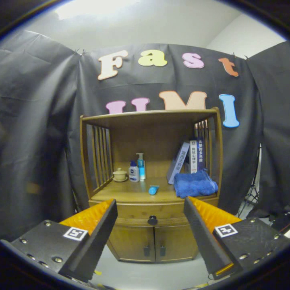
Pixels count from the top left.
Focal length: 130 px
The real-world distance between the wooden cabinet at (151, 169) and the small cup at (120, 174) is approximately 20.5 cm.
Weighing the dark round knob at (152, 220) against pixel (253, 197) for camera distance, the nearer is the dark round knob at (152, 220).
Given the small cup at (120, 174) and the countertop at (127, 195), the farther one from the lens is the small cup.
